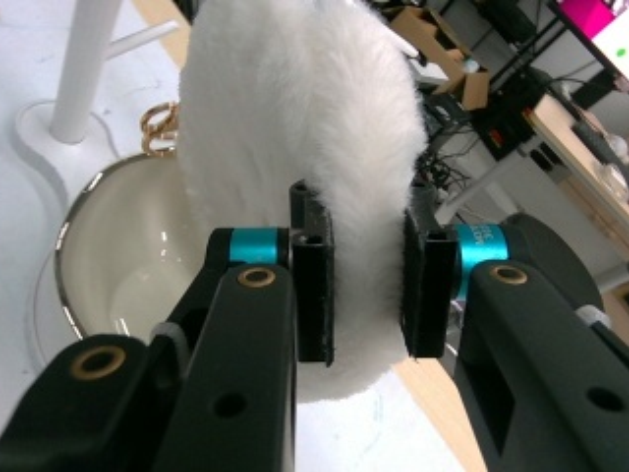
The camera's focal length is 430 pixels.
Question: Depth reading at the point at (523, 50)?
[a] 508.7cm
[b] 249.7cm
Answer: b

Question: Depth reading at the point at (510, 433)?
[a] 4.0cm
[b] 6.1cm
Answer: b

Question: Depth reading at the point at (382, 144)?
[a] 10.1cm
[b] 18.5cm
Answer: a

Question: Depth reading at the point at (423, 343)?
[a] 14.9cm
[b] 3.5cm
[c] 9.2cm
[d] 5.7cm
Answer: c

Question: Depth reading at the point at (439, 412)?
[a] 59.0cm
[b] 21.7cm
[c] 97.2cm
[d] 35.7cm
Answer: d

